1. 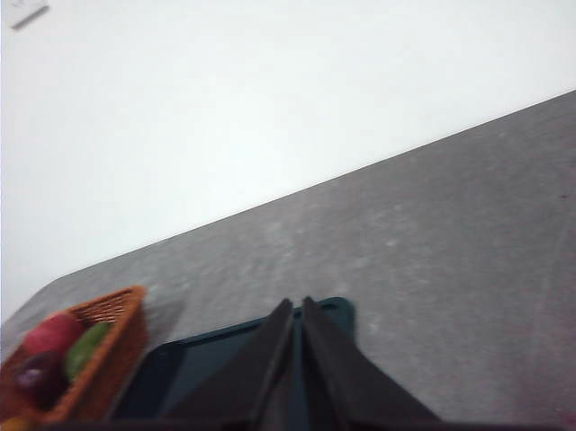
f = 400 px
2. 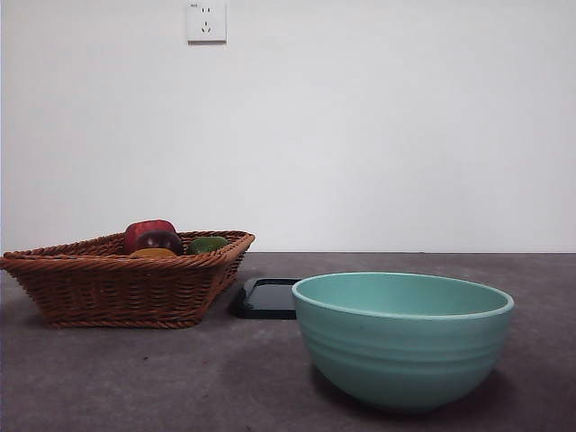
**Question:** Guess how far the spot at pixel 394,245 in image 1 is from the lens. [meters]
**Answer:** Close to 0.484 m.

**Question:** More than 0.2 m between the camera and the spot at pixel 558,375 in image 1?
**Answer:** Yes

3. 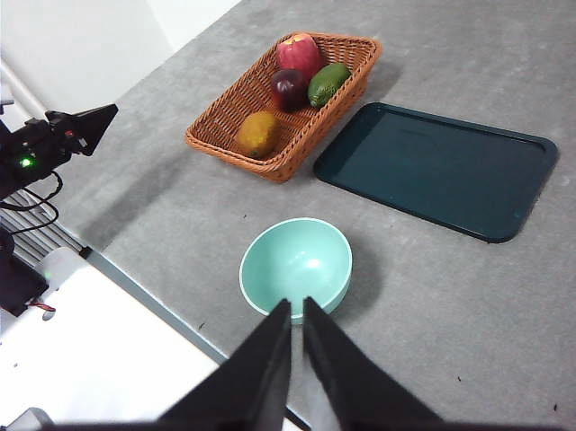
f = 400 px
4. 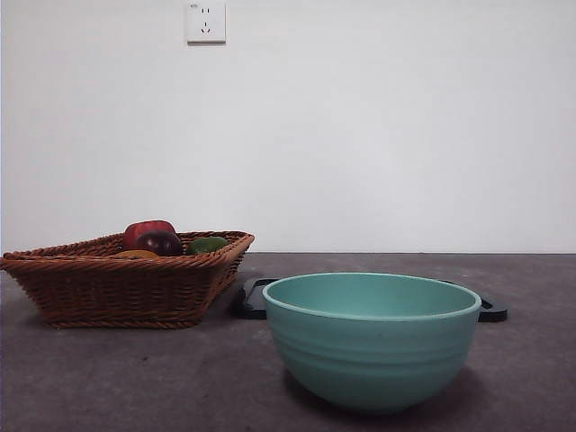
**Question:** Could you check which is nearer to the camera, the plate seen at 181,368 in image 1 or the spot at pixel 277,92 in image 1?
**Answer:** The plate seen at 181,368 in image 1 sits closer.

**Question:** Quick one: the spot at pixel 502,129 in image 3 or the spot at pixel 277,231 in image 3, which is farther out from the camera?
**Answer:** The spot at pixel 502,129 in image 3.

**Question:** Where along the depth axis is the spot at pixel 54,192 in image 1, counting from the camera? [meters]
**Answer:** 0.861 m or so.

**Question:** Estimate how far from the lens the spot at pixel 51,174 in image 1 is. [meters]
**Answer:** About 0.841 m.

